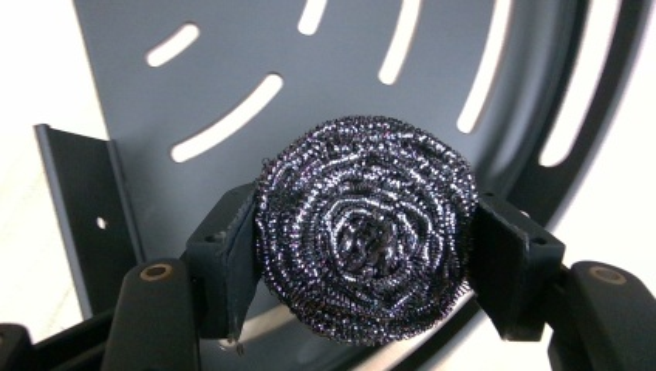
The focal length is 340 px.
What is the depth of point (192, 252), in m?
0.067
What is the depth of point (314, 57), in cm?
14.5
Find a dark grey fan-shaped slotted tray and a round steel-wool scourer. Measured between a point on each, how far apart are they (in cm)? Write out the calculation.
Dark grey fan-shaped slotted tray: pixel (164, 101), depth ≈ 14.1 cm
Round steel-wool scourer: pixel (367, 187), depth ≈ 7.6 cm
Difference across the image ≈ 8.6 cm
Depth difference = 14.1 − 7.6 = 6.5 cm
Total distance = √(difference across the image² + depth difference²) = √(8.6² + 6.5²) = 10.8 cm
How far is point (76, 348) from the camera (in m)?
0.060
